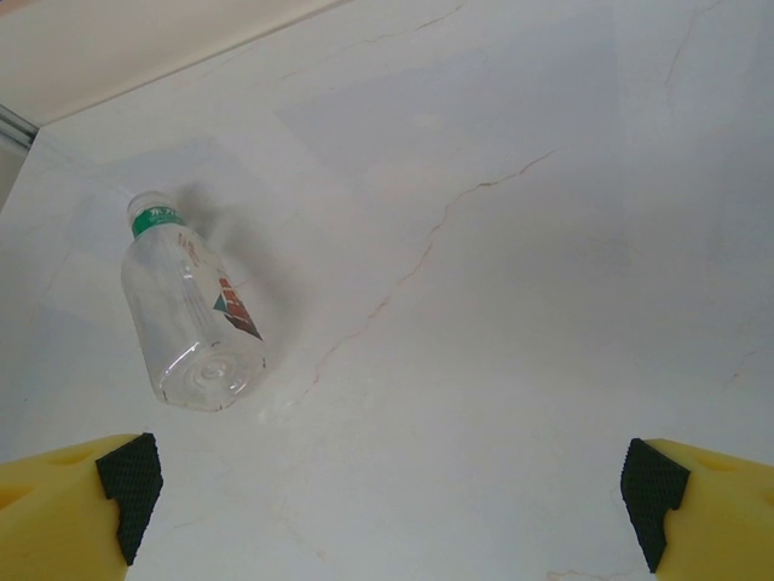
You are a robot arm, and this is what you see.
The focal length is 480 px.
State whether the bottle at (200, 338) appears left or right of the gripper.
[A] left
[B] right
A
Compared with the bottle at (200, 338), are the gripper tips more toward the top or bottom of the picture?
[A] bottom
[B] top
A
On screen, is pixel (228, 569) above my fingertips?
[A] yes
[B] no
B
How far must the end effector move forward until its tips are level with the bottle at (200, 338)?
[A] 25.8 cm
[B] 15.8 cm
B
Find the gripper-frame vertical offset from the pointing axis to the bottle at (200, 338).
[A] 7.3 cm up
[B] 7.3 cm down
B
